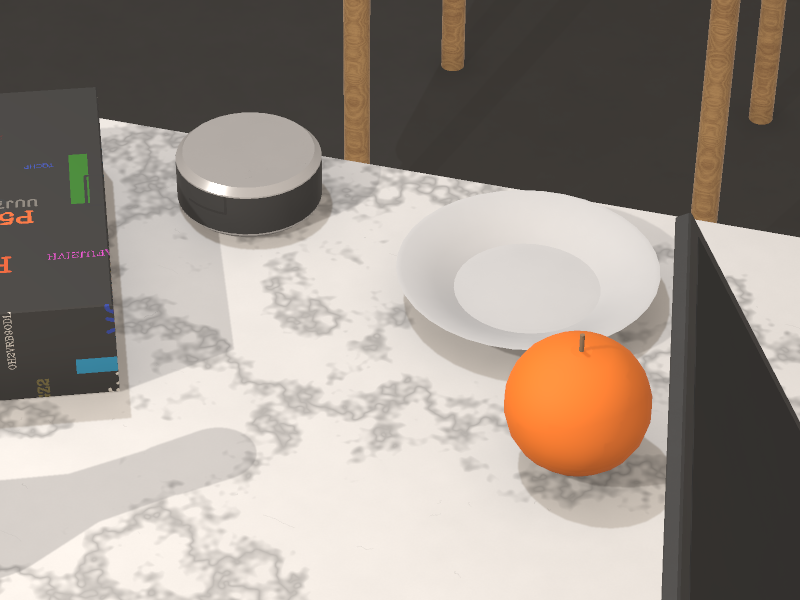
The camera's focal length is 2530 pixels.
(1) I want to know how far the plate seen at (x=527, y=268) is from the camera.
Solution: About 1.43 meters
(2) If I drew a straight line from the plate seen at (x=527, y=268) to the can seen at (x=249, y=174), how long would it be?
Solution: About 0.17 meters
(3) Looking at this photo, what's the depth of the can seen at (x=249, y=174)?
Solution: About 1.45 meters
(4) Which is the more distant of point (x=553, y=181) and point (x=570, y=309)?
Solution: Point (x=553, y=181)
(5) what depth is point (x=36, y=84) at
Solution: About 3.04 meters
